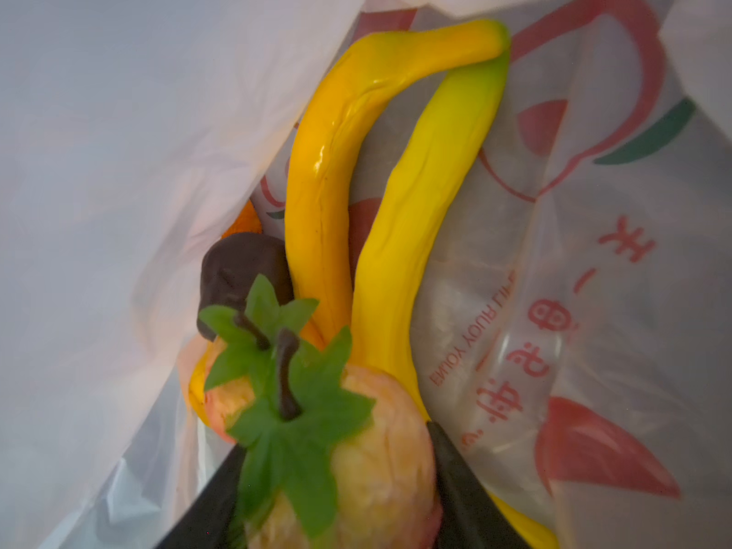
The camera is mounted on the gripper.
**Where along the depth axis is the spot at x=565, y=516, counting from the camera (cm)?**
From where the picture was taken, the spot at x=565, y=516 is about 12.4 centimeters away.

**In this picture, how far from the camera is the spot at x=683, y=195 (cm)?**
The range from the camera to the spot at x=683, y=195 is 10.6 centimeters.

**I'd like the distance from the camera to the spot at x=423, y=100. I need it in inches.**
The range from the camera to the spot at x=423, y=100 is 5.5 inches.

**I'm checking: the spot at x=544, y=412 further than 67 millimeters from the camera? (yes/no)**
Yes

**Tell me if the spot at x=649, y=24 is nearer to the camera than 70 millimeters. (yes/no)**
No

